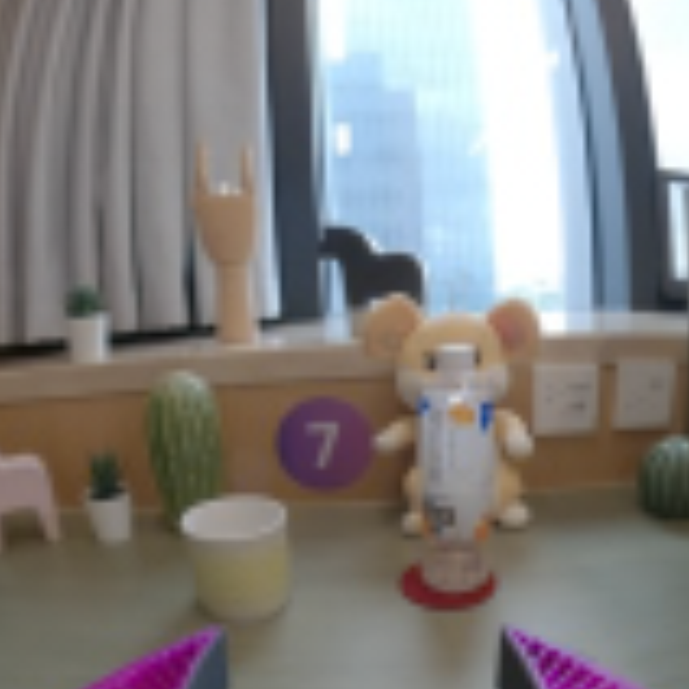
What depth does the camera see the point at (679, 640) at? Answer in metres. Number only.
0.35

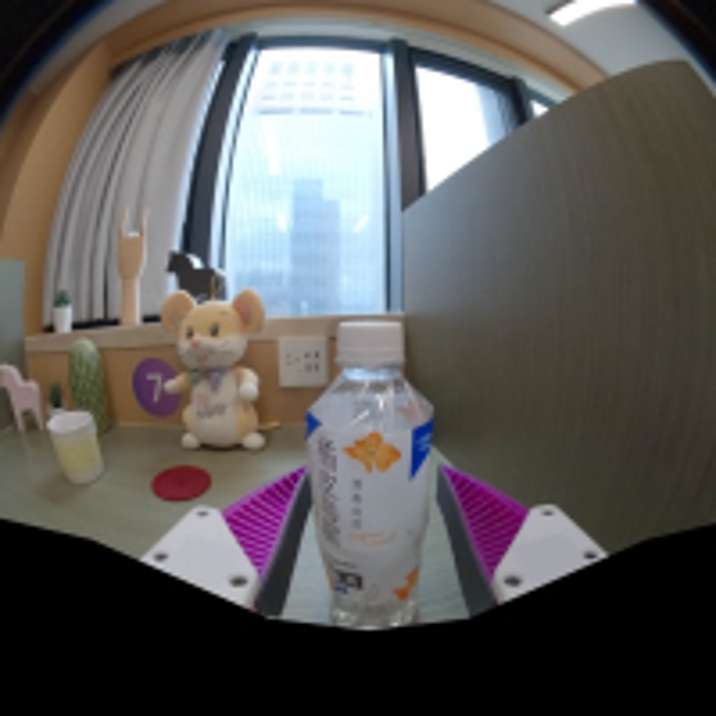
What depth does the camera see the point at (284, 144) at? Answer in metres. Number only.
1.06

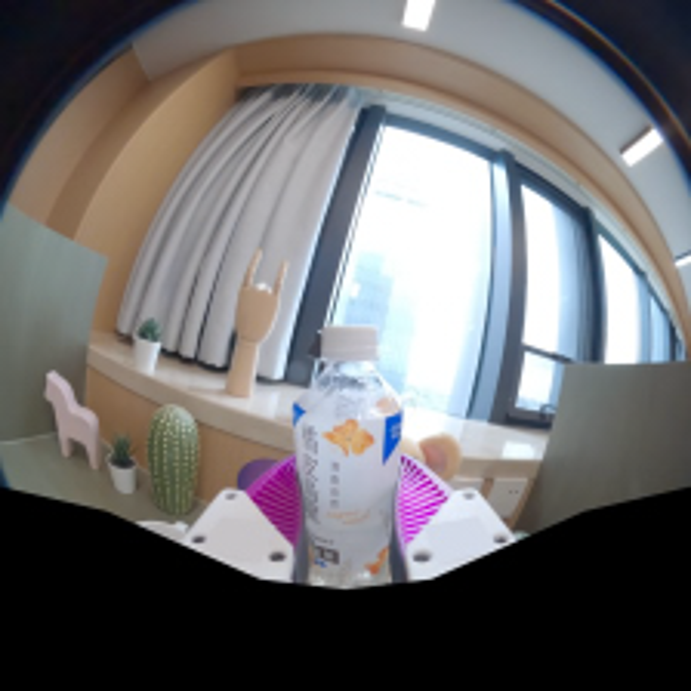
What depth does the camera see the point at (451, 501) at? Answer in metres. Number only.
0.09

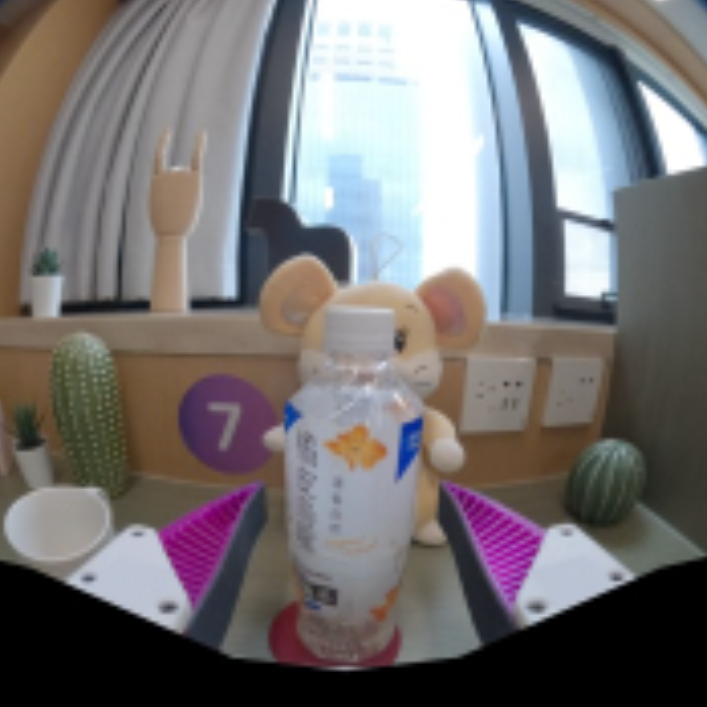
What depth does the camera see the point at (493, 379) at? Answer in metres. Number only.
0.38

